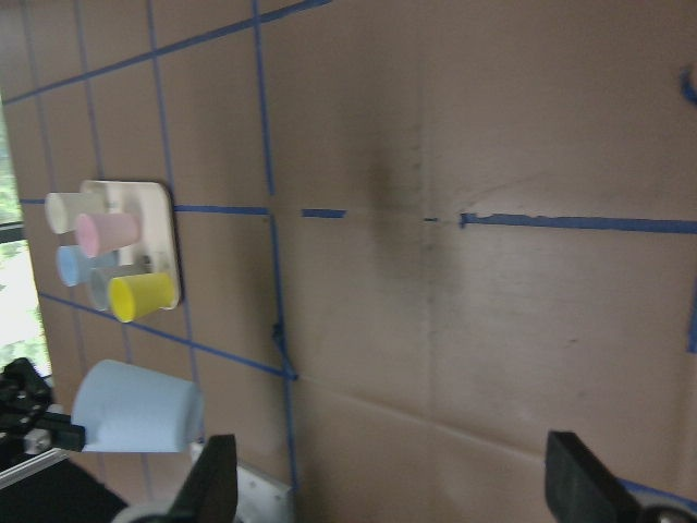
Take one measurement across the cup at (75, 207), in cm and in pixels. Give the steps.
True size ≈ 6.5 cm
Edge pixels: (75, 193), (75, 228)
Apparent size = 228 − 193 = 35 px
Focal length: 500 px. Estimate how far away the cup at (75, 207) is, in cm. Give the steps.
Depth = focal length × true size / apparent size = 500 × 6.5 / 35 = 92.9 cm
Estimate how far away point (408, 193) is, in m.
0.54
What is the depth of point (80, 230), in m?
0.87
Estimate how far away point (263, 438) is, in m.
0.81
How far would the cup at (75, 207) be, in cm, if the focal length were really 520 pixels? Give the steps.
Depth = focal length × true size / apparent size = 520 × 6.5 / 35 = 96.6 cm
